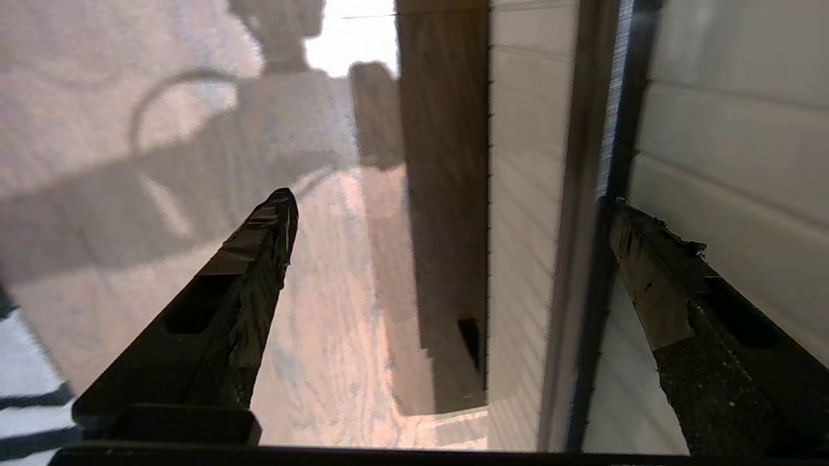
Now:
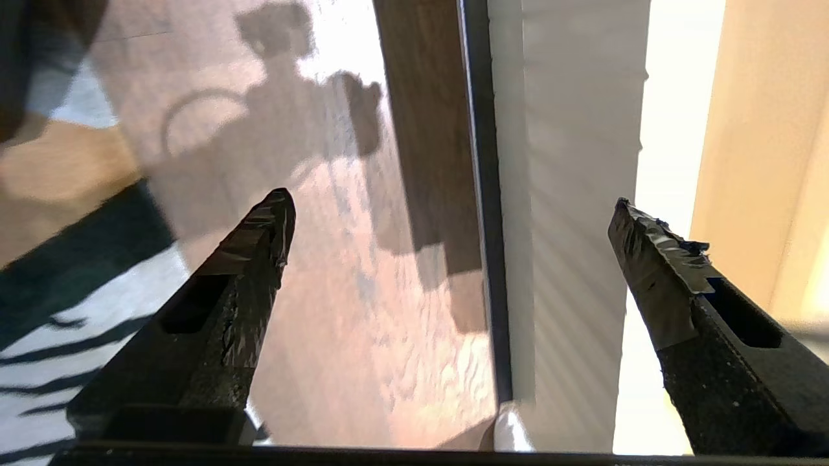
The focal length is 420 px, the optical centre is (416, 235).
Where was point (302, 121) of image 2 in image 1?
[192, 163]
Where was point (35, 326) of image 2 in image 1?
out of view
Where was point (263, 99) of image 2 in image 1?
[133, 132]
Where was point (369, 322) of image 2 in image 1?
[289, 404]
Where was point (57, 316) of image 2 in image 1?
out of view
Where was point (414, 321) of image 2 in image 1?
[347, 403]
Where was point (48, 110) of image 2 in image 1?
out of view
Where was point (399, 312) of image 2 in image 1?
[327, 392]
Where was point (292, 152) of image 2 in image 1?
[179, 202]
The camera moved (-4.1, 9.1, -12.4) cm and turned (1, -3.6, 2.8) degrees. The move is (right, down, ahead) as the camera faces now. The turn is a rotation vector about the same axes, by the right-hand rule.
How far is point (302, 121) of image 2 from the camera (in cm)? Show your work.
In image 1: (192, 163)
Lens distortion: small
With the camera's turn undone = (192, 163) rotated by (-1, 3.6, -2.8) degrees = (222, 183)
Disparity in x = 222 - 302 = -80 px
Pixels from centre = 222 - 416 = -194 px
Depth = (focal length · move right - pixels from centre · move ahead) / disparity = (420 · (-4.1) - (-194) · (-12.4)) / (-80) = (-1722 - 2405.6) / (-80) = -4127.6 / (-80) = 51.6 cm
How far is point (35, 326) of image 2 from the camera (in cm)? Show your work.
In image 1: out of view, so can't triangulate
Estimated depth ≈ 57.5 cm
